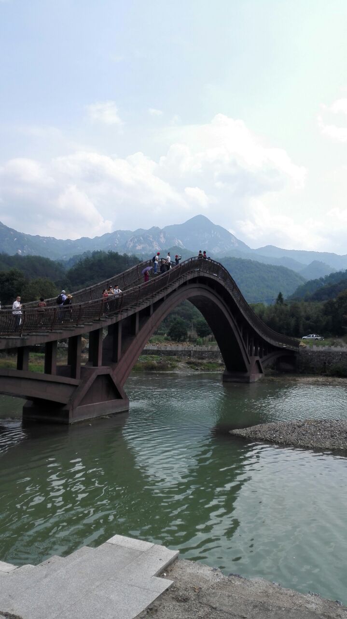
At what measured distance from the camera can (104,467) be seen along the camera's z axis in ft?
47.8

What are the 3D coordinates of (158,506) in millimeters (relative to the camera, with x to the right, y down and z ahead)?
(-368, 4825, 11336)

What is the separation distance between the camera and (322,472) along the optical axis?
47.7ft

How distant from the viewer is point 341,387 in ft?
140

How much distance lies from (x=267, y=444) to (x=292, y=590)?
484 inches

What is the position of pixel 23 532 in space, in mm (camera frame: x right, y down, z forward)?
(-3109, 4618, 9578)

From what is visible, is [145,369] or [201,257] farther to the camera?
[145,369]

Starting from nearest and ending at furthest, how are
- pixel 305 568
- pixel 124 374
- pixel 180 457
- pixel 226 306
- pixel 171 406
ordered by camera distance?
pixel 305 568 < pixel 180 457 < pixel 124 374 < pixel 171 406 < pixel 226 306

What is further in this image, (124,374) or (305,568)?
(124,374)

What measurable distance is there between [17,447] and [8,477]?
3243mm

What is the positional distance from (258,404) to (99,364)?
45.0ft

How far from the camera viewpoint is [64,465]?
47.8ft

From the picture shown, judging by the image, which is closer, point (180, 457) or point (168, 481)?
point (168, 481)

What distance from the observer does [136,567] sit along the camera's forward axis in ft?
21.0

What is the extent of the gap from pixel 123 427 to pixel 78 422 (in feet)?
6.55

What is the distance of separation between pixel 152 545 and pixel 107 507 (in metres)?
4.31

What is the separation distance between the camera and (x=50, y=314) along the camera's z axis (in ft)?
59.4

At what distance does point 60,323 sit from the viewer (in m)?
18.8

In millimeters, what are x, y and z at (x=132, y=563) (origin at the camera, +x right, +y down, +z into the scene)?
(-574, 3594, 6531)

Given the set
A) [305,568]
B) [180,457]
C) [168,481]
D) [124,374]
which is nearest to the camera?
[305,568]

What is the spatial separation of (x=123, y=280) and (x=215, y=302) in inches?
475

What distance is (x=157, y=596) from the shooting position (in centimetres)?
566

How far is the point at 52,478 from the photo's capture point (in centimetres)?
1327
